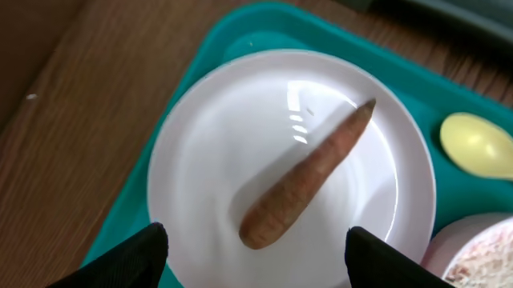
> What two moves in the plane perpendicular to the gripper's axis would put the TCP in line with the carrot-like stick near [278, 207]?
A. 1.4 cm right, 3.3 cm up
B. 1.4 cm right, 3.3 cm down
B
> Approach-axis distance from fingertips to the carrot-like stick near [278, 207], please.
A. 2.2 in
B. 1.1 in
A
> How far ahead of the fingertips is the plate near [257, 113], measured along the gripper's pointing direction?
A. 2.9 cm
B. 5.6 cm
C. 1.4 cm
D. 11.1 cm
D
